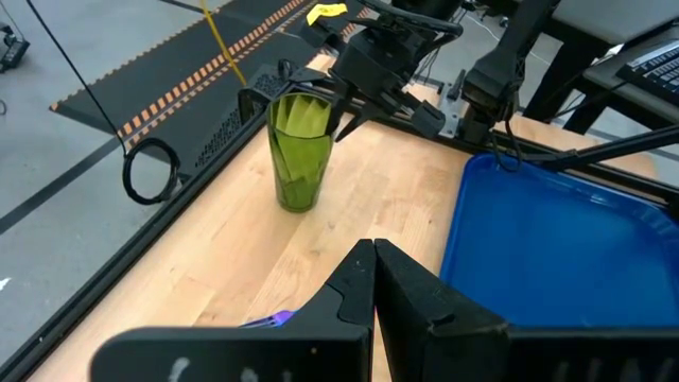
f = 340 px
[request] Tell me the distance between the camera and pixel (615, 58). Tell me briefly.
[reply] The camera's distance to pixel (615, 58) comes out to 75.9 cm.
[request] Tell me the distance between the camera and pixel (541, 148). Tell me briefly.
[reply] The camera's distance to pixel (541, 148) comes out to 63.8 cm.
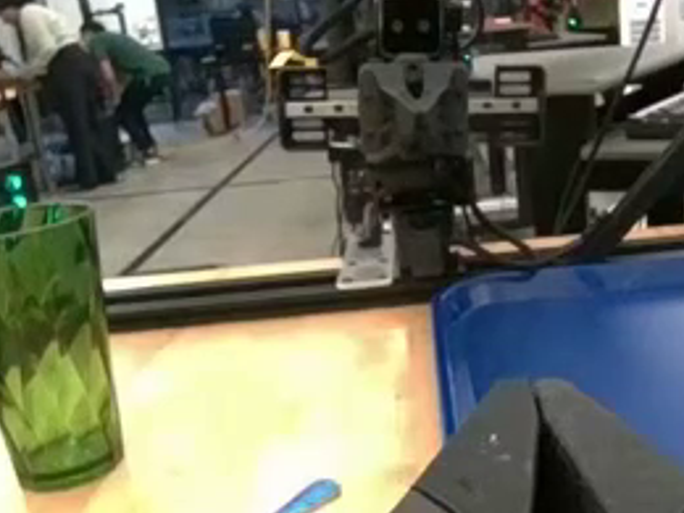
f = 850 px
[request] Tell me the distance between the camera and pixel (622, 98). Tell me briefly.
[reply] The camera's distance to pixel (622, 98) comes out to 111.0 cm.
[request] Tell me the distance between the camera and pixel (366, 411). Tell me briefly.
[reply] The camera's distance to pixel (366, 411) comes out to 56.9 cm.
